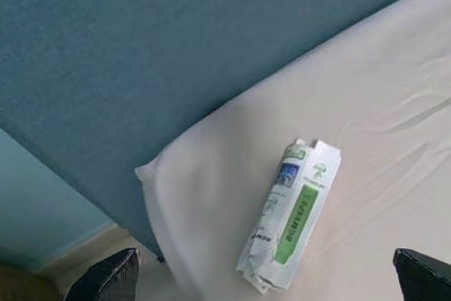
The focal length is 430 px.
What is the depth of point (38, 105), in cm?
32.5
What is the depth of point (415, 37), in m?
0.431
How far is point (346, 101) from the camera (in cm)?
40.7
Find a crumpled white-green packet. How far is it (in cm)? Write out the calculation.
Location: (288, 214)
Edge pixels: (257, 289), (320, 141)
Size in the image = √((320 - 257)² + (289 - 141)²) = 161 px
Real size ≈ 14.1 cm
Depth = focal length · real size / size in the image = 430 · 14.1 / 161 = 37.7 cm
